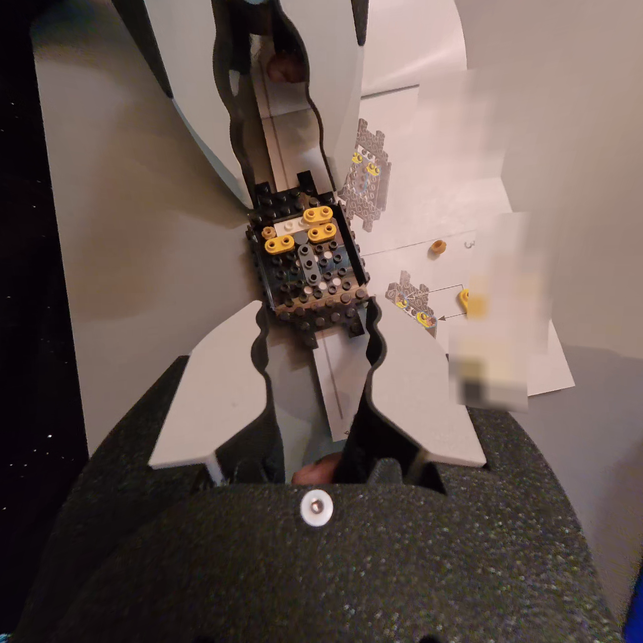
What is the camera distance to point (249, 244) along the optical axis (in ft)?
0.523

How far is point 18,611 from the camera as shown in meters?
0.180

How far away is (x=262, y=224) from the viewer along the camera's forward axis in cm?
14.8

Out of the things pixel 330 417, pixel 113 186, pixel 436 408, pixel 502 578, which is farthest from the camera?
pixel 113 186

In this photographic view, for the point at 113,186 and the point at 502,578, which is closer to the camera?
the point at 502,578

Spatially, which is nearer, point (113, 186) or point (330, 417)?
point (330, 417)

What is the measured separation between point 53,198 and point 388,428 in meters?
0.236

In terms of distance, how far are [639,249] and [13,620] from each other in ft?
1.498

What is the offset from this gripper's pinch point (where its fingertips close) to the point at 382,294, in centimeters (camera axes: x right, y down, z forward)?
(3.5, -0.5, 0.7)

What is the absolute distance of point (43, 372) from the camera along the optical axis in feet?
0.512

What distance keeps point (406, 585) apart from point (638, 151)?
0.822 feet

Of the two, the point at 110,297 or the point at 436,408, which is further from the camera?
the point at 110,297

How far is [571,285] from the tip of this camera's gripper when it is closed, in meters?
0.141

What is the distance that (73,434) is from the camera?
157mm

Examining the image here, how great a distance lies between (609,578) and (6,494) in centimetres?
31.8

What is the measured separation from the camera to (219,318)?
15.5 cm

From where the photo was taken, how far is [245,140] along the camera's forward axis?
0.546 feet

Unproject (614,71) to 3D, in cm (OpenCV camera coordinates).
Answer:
(17.9, -15.3, 16.4)

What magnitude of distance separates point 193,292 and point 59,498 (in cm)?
14.7

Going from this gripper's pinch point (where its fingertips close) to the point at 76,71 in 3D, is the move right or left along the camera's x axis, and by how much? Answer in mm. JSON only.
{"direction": "left", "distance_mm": 160}

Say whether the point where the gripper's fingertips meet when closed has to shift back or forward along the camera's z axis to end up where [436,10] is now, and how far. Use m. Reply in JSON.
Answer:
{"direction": "forward", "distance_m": 0.029}

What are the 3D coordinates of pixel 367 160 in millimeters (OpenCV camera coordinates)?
(28, -96, 161)

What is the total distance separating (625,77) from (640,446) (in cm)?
21.5

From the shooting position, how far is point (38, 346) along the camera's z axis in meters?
0.157

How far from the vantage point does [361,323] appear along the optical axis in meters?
0.139

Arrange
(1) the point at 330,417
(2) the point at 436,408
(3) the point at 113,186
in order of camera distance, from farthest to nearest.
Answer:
(3) the point at 113,186, (1) the point at 330,417, (2) the point at 436,408

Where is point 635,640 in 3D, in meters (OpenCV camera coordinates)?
(0.142, 0.144, 0.122)
